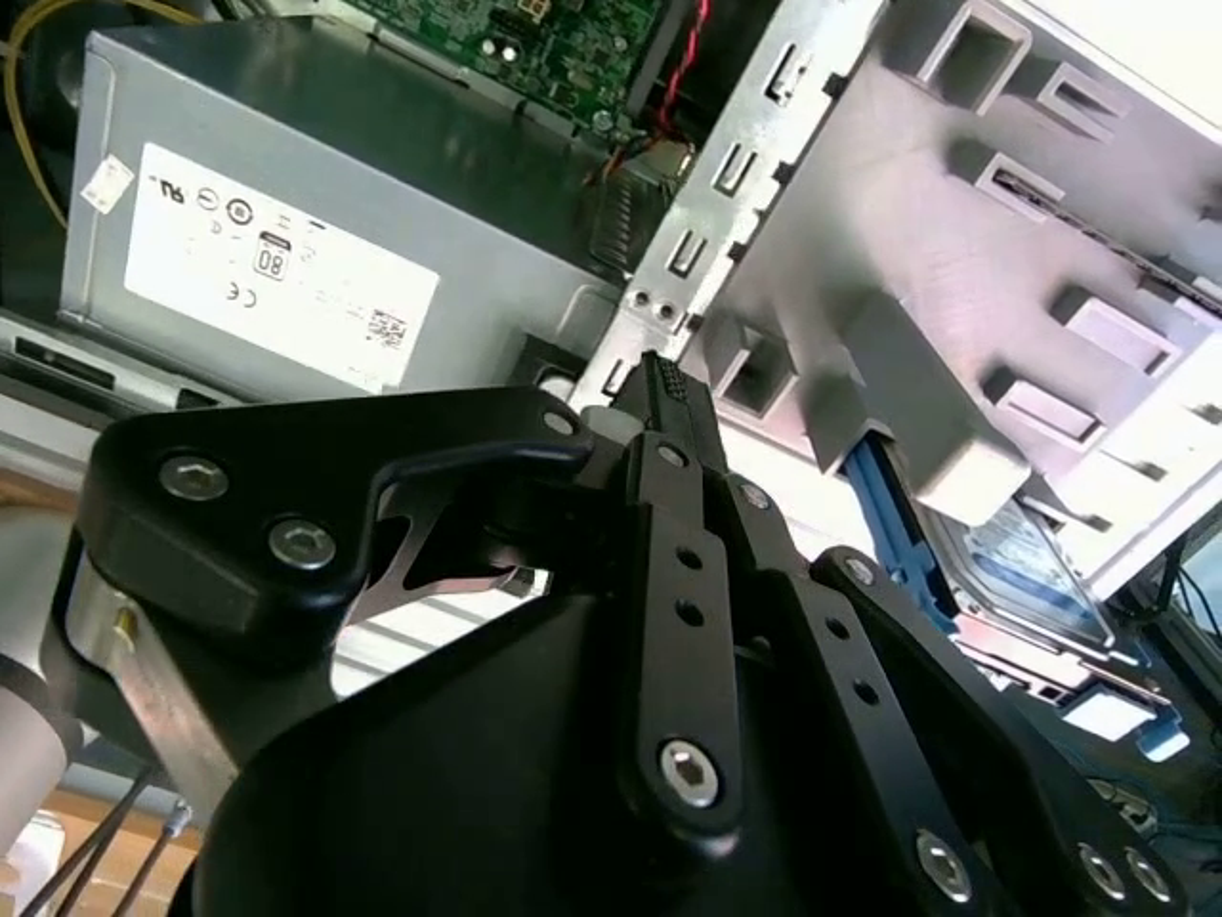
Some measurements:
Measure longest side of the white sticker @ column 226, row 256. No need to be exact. 0.08 meters
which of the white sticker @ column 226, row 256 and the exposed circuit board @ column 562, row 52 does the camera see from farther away The exposed circuit board
